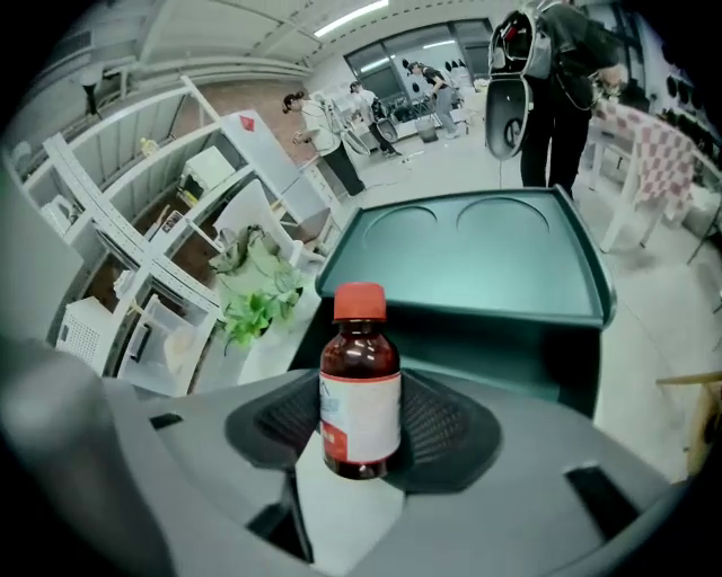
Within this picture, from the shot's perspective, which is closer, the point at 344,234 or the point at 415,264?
the point at 415,264

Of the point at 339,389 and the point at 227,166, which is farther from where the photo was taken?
the point at 227,166

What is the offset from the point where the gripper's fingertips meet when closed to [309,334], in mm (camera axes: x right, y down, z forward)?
(-45, -3, 61)

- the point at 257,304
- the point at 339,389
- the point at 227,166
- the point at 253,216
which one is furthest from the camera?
the point at 227,166

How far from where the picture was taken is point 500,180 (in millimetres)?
1154

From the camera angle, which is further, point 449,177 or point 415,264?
point 449,177

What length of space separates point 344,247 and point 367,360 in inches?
5.69

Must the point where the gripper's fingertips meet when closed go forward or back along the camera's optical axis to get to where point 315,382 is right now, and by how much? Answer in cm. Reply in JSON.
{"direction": "back", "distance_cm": 1.9}

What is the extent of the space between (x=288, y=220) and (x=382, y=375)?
1464 millimetres

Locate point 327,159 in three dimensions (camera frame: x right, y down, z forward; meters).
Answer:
(-0.408, -1.578, 1.824)

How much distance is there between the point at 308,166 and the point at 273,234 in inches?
61.57

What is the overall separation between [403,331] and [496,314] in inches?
3.59

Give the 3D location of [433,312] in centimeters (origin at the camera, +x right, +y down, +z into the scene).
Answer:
(5.2, 1.9, 11.4)

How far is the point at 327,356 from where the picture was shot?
0.090 meters

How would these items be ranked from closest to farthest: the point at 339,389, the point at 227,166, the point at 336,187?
the point at 339,389 → the point at 227,166 → the point at 336,187

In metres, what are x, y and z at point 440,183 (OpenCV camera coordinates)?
(0.834, -1.068, 1.521)

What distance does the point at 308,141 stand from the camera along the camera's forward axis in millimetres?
1695

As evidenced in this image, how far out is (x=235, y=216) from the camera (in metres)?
0.689

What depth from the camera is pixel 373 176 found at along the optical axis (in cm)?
236.0

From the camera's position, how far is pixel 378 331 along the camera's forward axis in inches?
3.75

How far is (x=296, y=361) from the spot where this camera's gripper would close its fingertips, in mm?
81

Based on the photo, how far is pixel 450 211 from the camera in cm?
15.1

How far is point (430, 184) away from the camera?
62.54 inches

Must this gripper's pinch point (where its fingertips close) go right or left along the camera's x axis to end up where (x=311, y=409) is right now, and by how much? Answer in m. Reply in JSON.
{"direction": "left", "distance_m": 0.020}

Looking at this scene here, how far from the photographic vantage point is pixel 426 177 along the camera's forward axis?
1694 mm

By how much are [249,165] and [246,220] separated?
2.328 ft

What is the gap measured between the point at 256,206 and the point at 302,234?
54.0 cm
